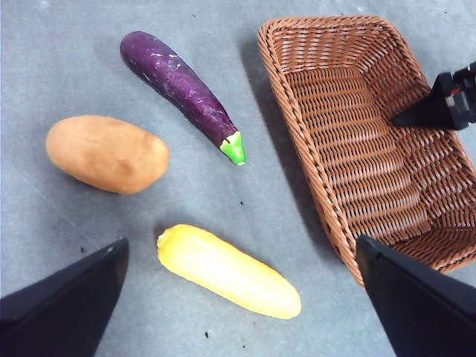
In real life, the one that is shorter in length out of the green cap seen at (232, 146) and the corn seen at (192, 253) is the green cap.
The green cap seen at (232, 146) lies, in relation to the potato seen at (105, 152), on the right side of it in the image.
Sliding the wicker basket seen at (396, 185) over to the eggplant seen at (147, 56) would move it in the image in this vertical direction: up.
